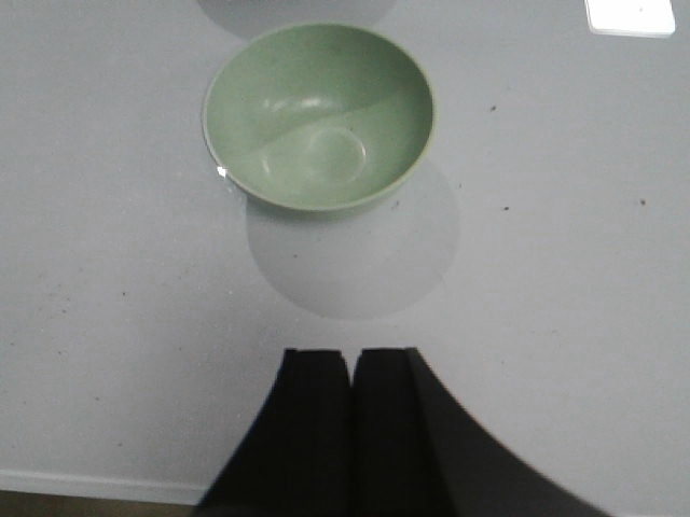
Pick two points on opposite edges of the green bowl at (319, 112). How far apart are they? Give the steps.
True size ≈ 13.5 cm
Edges: (204, 117), (432, 117)
Size in the image = 432 - 204 = 228 px
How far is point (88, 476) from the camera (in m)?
0.284
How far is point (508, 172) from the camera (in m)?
0.359
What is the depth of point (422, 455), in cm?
8.2
